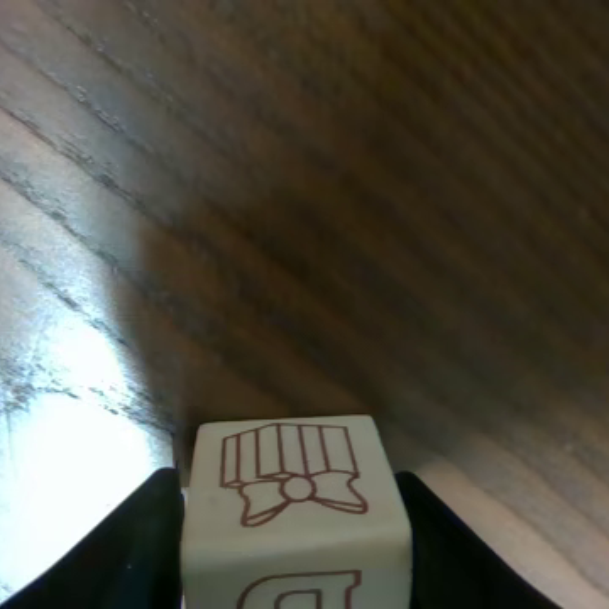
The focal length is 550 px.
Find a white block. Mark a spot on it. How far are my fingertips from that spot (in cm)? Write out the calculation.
Where the fingertips would meet: pixel (279, 500), depth ≈ 9.5 cm
White block: pixel (298, 535), depth ≈ 7.2 cm
Forward = object depth − fingertip depth = 7.2 − 9.5 = -2.3 cm
Right of the fingertips ≈ 0.3 cm
Down from the fingertips ≈ -0.4 cm
Distance = √(forward² + right² + down²) = √((-2.3)² + 0.3² + (-0.4)²) = 2.4 cm
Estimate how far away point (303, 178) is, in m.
0.081
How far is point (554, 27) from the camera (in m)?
0.075
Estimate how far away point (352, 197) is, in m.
0.082
